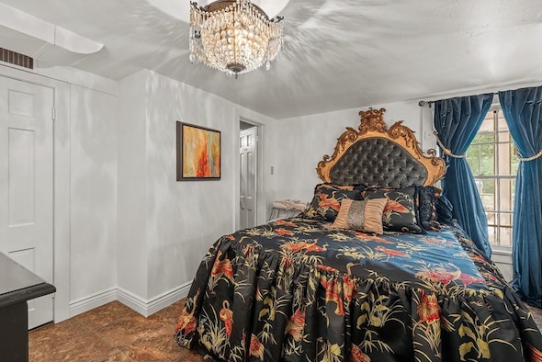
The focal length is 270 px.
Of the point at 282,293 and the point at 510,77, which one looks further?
the point at 510,77

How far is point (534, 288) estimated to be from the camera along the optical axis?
102 inches

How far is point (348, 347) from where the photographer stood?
1.42 metres

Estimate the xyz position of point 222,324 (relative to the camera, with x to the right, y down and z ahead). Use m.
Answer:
(-0.33, 0.98, 1.85)

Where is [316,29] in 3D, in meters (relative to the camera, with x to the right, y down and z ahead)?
(0.30, -1.01, 1.78)

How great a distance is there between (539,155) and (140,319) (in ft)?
13.2

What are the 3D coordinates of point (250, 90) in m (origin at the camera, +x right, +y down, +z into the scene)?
(-0.23, -1.02, 3.01)

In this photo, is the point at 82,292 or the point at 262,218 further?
the point at 262,218

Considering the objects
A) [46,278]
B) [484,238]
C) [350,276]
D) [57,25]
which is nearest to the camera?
[350,276]

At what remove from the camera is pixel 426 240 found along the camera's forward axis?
2.04 meters

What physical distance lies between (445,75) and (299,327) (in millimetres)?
2555

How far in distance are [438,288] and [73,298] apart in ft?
9.46

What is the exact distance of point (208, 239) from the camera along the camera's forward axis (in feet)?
10.2

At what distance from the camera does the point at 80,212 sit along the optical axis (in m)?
2.48

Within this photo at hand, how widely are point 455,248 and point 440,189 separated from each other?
1138mm

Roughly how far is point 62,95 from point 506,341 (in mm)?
3368

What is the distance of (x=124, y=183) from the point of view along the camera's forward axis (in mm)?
2657

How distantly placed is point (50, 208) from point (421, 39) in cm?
323

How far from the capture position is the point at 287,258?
1.70 m

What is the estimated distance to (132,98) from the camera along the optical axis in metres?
2.57

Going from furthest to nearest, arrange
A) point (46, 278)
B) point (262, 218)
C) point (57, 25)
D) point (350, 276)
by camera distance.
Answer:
1. point (262, 218)
2. point (46, 278)
3. point (57, 25)
4. point (350, 276)

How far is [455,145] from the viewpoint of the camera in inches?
116
